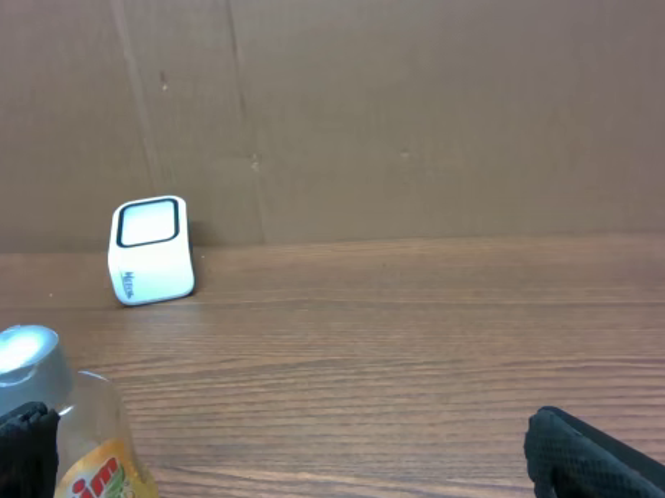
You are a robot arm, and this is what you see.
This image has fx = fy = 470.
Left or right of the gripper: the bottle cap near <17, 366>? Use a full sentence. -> With the gripper as reference, the bottle cap near <17, 366> sits to the left.
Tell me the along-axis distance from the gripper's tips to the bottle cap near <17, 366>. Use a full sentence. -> In the pointing direction, the distance still to close between the jaws and the bottle cap near <17, 366> is 74 mm.
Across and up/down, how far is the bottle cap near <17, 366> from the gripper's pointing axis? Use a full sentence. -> The alignment correction needed for the bottle cap near <17, 366> in the gripper frame is 112 mm left and 43 mm down.
